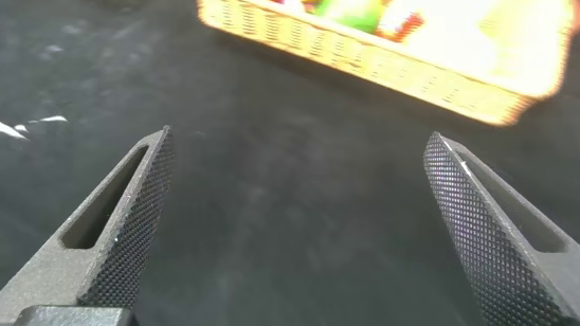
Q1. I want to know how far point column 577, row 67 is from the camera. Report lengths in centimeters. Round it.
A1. 43 centimeters.

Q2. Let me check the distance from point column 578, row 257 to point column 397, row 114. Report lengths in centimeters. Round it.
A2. 33 centimeters.

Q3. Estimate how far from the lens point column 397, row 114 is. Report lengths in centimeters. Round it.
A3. 40 centimeters.

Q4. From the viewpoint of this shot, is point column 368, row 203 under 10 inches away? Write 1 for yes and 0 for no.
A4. 0

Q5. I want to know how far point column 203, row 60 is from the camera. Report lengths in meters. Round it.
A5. 0.42 meters.

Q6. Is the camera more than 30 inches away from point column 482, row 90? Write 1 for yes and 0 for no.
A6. 0

